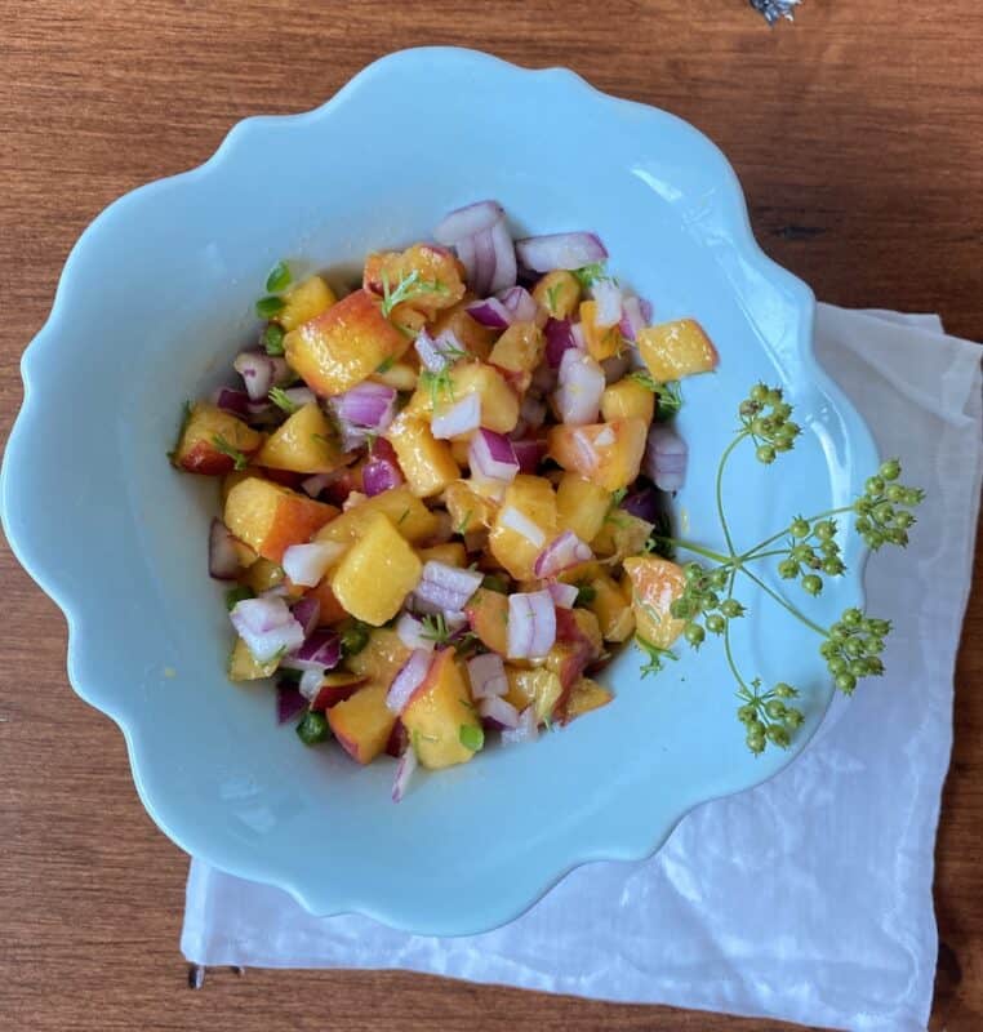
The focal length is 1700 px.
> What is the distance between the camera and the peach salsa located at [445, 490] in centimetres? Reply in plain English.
The peach salsa located at [445, 490] appears at a camera distance of 40.5cm.
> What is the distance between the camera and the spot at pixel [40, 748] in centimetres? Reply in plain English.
The spot at pixel [40, 748] appears at a camera distance of 45.0cm.
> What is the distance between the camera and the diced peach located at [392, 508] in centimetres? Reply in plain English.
The diced peach located at [392, 508] appears at a camera distance of 40.1cm.
